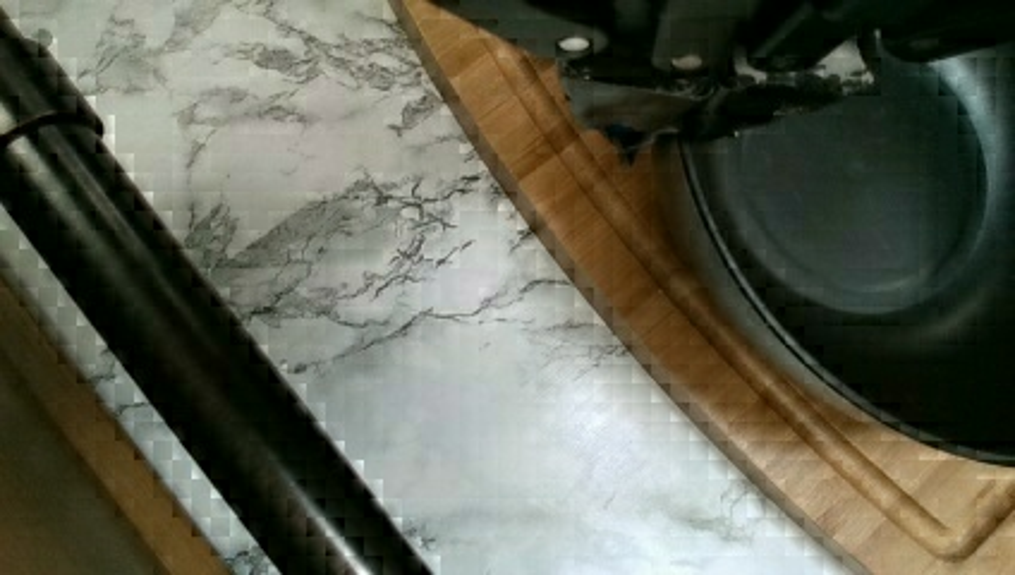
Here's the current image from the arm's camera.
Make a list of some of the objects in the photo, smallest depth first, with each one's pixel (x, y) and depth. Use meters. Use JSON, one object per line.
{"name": "black tube", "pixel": [173, 334], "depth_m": 0.139}
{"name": "wooden cutting board", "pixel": [104, 454], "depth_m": 0.200}
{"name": "wooden cutting board", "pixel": [882, 499], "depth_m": 0.223}
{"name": "black bowl", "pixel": [865, 245], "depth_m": 0.233}

